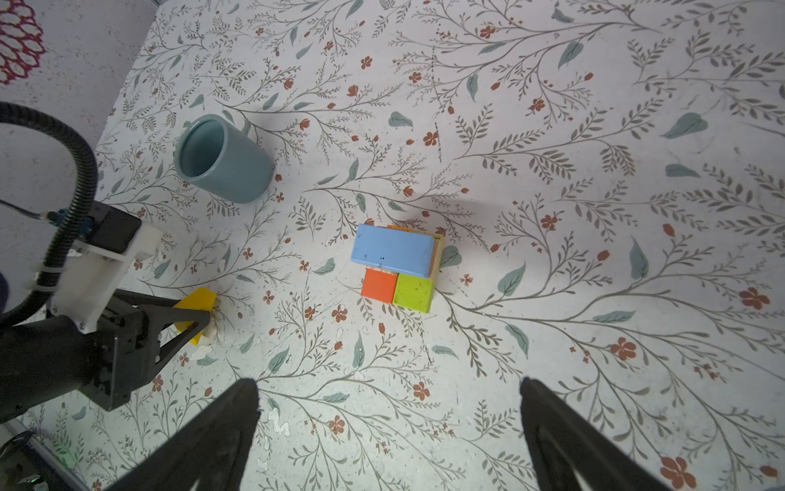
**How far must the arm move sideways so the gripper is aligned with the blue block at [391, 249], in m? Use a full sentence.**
For the fingers to line up with the blue block at [391, 249], the hand should shift 0.003 meters to the right.

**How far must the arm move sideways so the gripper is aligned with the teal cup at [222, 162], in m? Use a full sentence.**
For the fingers to line up with the teal cup at [222, 162], the hand should shift 0.172 meters to the left.

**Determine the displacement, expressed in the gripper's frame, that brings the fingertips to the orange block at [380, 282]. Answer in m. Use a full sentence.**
Go 0.006 meters to the left, 0.048 meters down and 0.133 meters forward.

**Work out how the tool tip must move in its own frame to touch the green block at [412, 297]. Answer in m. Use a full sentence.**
Move the gripper 0.021 meters to the right, 0.052 meters down and 0.118 meters forward.

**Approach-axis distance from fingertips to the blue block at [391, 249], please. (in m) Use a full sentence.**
In the gripper's forward direction, the gap from the tips to the blue block at [391, 249] measures 0.120 meters.

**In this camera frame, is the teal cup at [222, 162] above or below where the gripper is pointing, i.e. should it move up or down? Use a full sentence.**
To aim directly at the teal cup at [222, 162], the end effector must shift, in its own camera frame, up.

